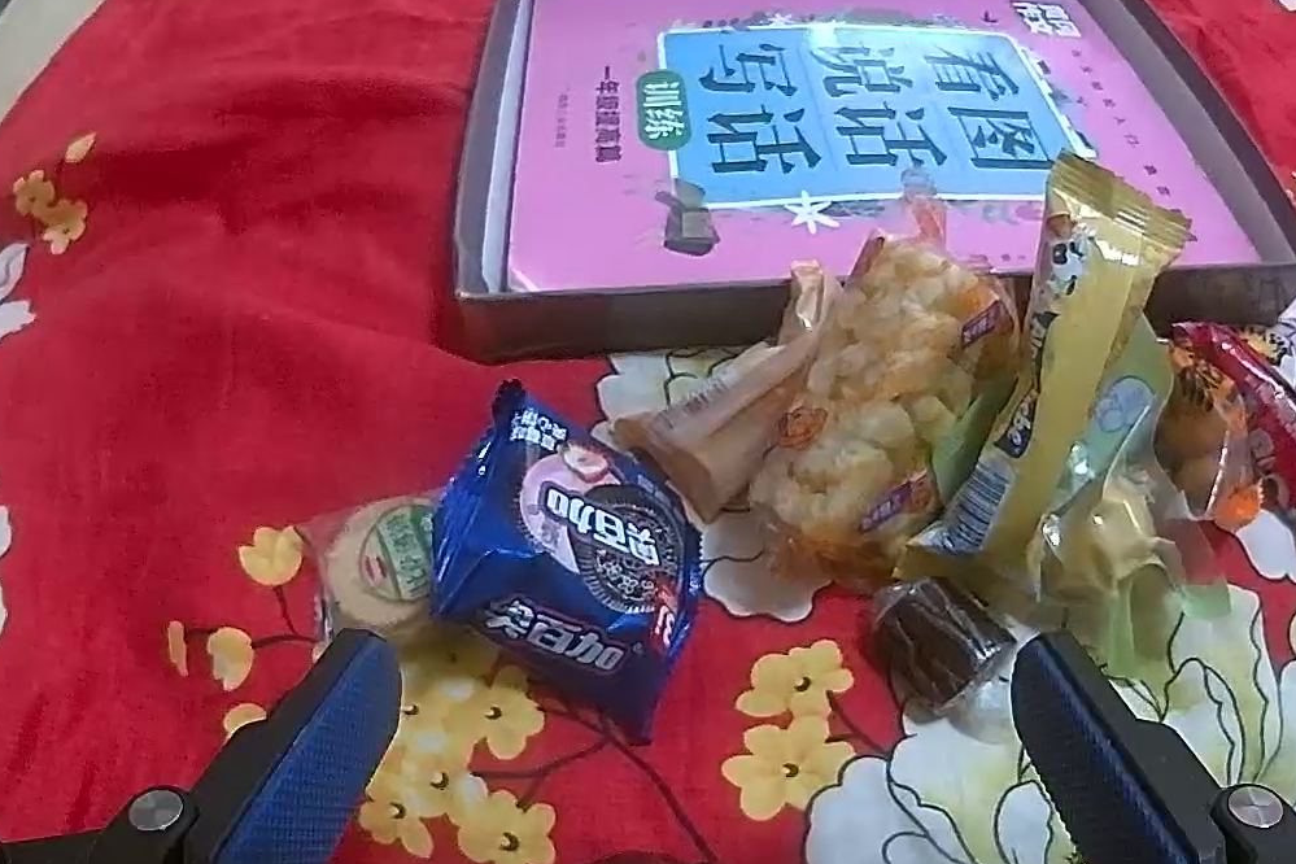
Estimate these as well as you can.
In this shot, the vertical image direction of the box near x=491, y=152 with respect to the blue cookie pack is up.
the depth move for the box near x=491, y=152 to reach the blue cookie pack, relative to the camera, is closer
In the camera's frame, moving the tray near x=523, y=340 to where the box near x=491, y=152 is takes 22 mm left, 70 mm up and 34 mm forward.
